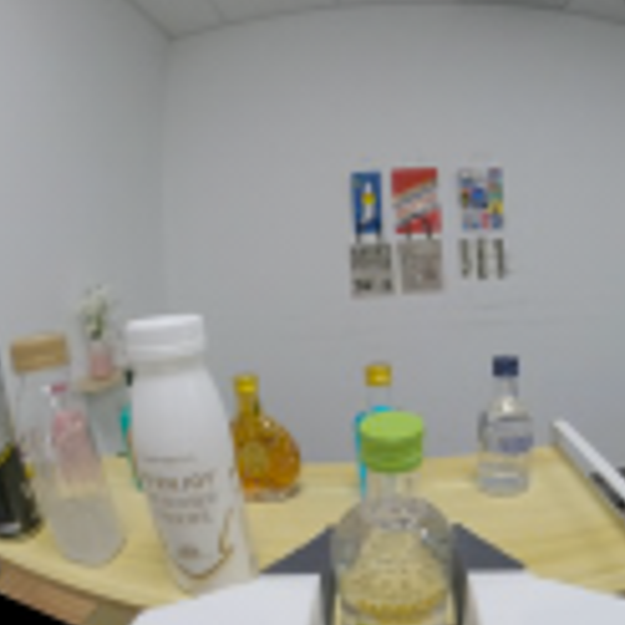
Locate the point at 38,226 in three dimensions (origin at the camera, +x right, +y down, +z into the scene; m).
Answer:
(-0.917, -0.279, 1.234)

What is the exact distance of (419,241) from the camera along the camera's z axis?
193.4 cm

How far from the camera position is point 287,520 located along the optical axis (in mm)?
283

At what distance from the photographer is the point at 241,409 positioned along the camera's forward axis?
0.31 metres

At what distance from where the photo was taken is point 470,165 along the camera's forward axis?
6.103 ft

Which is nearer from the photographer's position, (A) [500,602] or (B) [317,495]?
(A) [500,602]

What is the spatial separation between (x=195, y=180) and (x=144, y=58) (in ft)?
2.33

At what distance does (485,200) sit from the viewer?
1.87m

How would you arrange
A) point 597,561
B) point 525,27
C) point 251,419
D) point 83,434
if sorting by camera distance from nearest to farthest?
point 597,561
point 83,434
point 251,419
point 525,27

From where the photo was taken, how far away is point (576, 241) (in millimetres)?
1807

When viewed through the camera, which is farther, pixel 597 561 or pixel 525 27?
pixel 525 27

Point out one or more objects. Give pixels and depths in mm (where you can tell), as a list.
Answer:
- small amber glass bottle (266, 444)
- light wooden desk (297, 520): 281 mm
- tall white bottle (185, 444): 193 mm
- green cap (393, 439)

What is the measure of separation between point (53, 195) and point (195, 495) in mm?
1480

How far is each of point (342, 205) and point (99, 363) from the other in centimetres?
123.1

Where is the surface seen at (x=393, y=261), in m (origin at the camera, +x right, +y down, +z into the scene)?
(0.360, -0.229, 1.962)

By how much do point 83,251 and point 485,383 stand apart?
181.5 centimetres

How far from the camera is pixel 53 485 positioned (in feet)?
0.70

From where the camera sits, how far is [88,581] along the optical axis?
0.676 feet
